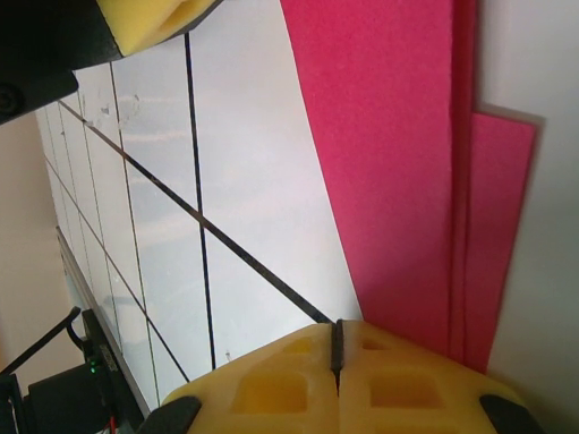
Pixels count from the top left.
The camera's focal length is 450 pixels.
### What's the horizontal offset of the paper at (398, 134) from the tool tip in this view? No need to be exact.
1 centimetre right

